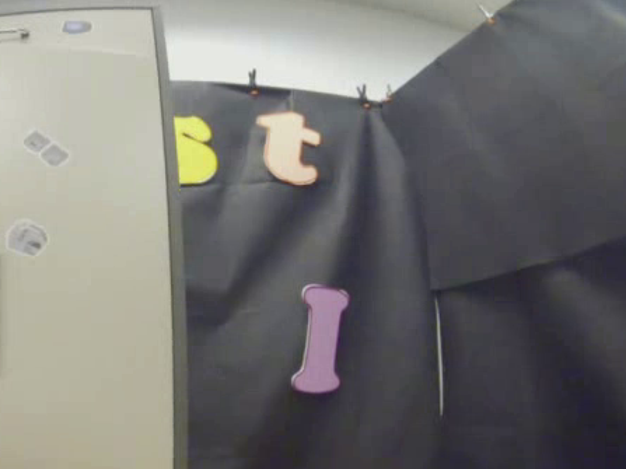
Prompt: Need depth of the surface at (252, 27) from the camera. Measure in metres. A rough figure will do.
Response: Close to 1.47m.

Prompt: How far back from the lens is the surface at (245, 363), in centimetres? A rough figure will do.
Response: About 102cm.

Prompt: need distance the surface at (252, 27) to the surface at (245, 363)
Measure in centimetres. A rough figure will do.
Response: Around 127cm.

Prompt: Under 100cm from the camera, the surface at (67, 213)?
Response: Yes

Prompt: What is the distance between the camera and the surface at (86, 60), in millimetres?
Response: 546mm, roughly.

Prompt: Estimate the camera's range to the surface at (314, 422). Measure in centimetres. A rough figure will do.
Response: It's roughly 104cm from the lens.

